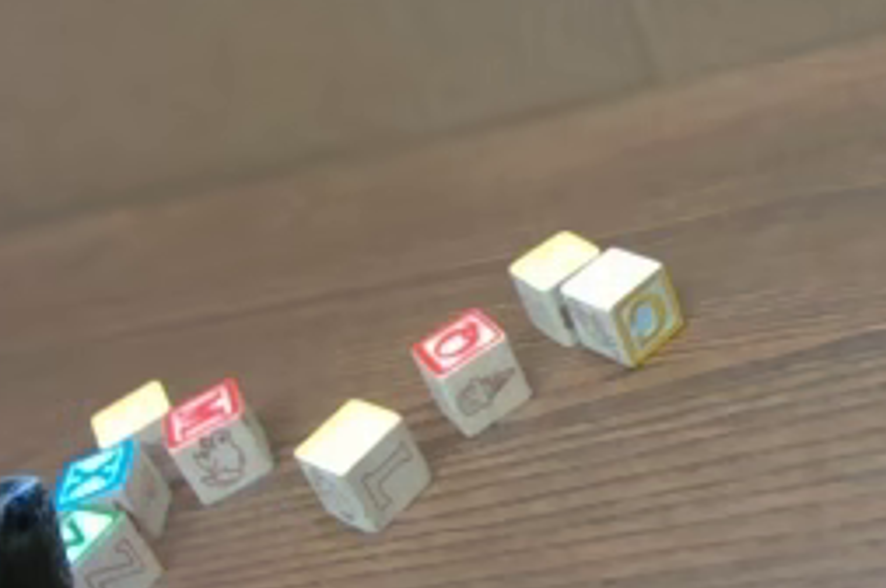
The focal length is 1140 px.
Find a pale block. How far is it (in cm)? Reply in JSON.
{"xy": [362, 463], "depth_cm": 38.9}
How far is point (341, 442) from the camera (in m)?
0.399
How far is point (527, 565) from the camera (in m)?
0.360
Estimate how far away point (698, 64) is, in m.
0.646
